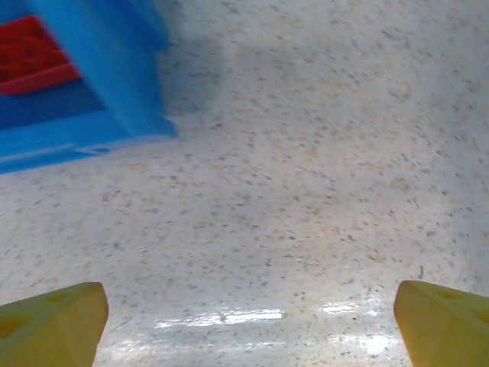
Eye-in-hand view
Operator: Relative to the gripper's current aim, how far over and up or down is the red brick? In centimeters, please. Round it. Use a full sentence.
Robot: The lateral and vertical move bringing the gripper in line with the red brick is 12 centimetres left and 7 centimetres up.
Operator: Tell me how much farther the gripper must advance to line up with the red brick. In centimeters, please. Round it. Use a full sentence.
Robot: Projected onto the approach axis, the distance from the fingertips to the red brick comes to 11 centimetres.
